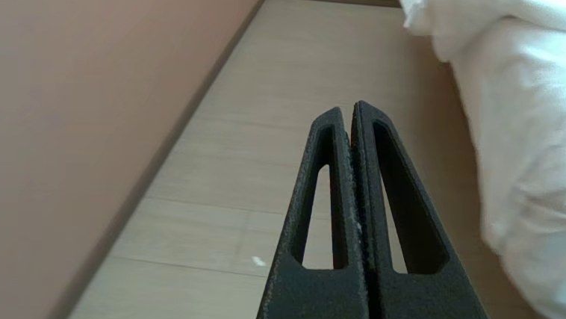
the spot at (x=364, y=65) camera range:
188 centimeters
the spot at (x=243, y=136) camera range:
142 centimeters
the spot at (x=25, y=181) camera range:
75 centimeters
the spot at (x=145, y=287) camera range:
96 centimeters
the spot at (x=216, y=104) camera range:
157 centimeters
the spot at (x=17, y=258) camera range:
75 centimeters
